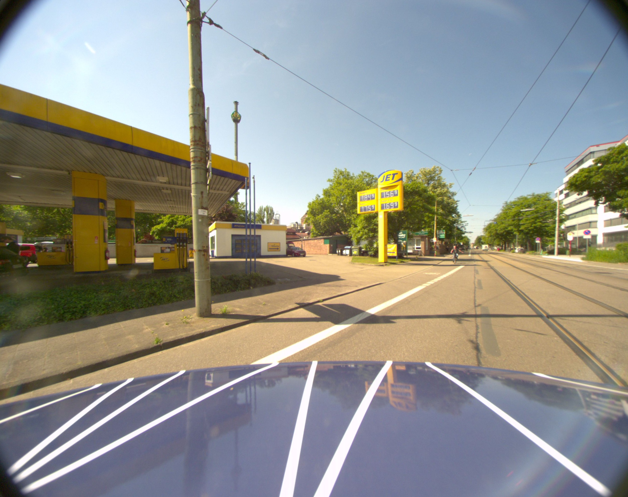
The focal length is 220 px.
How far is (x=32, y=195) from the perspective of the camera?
13732 mm

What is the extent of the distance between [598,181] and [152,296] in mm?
34586

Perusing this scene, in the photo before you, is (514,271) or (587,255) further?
(587,255)

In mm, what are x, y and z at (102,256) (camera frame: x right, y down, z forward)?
(-9796, 276, 10134)

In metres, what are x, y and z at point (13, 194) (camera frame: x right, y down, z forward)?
(-18.42, -3.45, 13.48)

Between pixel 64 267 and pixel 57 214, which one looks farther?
pixel 57 214

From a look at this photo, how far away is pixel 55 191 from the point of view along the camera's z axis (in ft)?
41.7

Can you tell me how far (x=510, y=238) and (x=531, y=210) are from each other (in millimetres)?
38351

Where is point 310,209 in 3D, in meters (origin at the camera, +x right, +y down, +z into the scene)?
(-1.05, -8.41, 44.94)

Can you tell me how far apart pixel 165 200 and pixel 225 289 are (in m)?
12.0

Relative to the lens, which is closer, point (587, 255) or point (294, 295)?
point (294, 295)

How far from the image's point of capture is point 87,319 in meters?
4.88

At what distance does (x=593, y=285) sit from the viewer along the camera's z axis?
9420 mm

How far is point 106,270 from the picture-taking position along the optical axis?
1063 centimetres

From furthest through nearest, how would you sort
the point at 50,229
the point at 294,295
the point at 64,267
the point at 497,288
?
1. the point at 50,229
2. the point at 64,267
3. the point at 497,288
4. the point at 294,295

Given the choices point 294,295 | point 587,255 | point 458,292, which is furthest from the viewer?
point 587,255

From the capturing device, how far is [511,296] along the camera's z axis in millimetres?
7602

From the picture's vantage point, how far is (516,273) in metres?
13.6

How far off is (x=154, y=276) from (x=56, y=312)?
22.4ft

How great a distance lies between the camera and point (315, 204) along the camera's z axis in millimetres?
41622

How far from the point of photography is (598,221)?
48.1 m

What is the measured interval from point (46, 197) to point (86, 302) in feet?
52.1

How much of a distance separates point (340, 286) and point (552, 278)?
1143 centimetres
